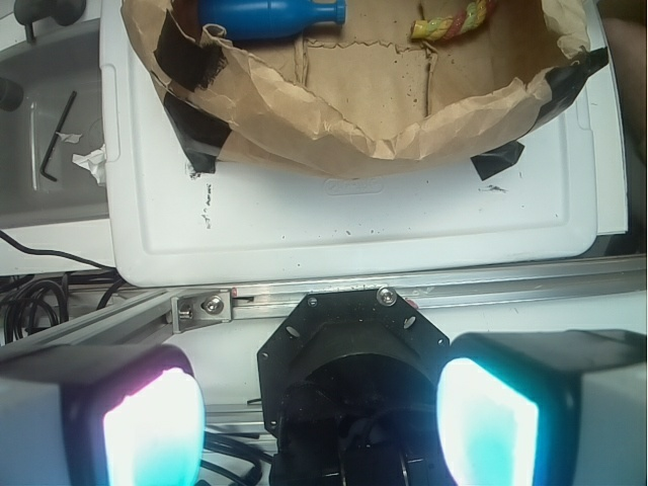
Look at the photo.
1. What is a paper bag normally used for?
It is normally used for holding or carrying things.
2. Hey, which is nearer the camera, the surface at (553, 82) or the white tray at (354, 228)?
The surface at (553, 82)
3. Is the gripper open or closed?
Open
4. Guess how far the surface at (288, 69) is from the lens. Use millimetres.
269 mm
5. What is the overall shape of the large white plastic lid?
Rectangular with rounded corners
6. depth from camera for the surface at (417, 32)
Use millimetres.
254 mm
